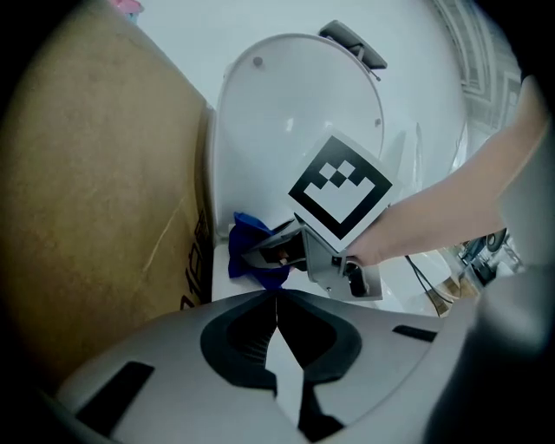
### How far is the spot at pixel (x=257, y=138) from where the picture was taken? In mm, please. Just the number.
182

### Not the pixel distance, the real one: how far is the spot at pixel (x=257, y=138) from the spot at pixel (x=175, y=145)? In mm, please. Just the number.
122

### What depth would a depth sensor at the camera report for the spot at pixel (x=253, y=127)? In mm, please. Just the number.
170

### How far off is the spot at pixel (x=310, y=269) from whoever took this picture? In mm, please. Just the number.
108

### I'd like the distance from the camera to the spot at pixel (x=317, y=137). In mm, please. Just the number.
206

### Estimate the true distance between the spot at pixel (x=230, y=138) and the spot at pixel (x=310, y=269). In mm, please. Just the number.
201

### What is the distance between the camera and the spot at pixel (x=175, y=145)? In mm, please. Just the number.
99

